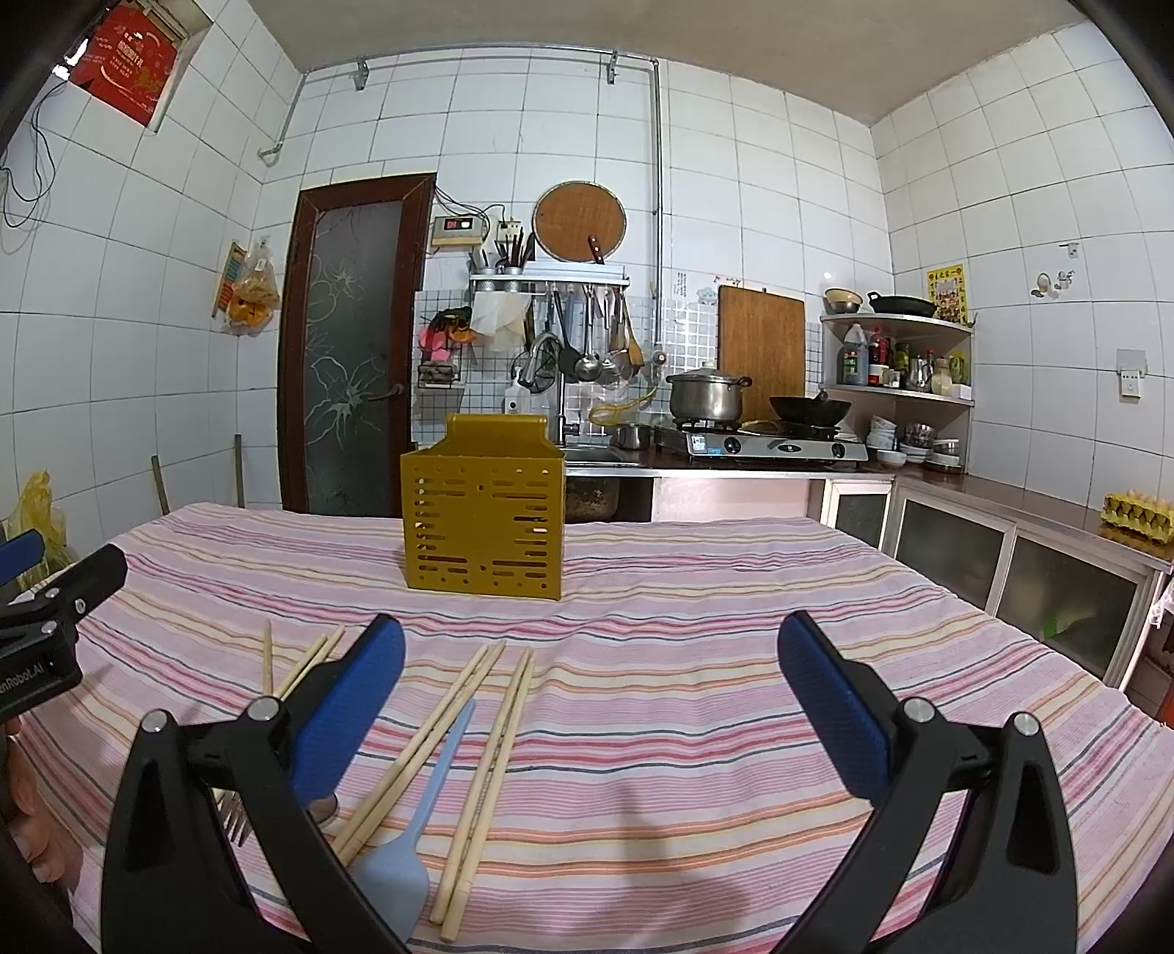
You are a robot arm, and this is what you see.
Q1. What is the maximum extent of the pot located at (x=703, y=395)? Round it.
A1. 9 in

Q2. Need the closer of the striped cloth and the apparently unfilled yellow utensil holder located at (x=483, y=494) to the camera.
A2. the striped cloth

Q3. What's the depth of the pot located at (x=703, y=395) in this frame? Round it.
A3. 54 in

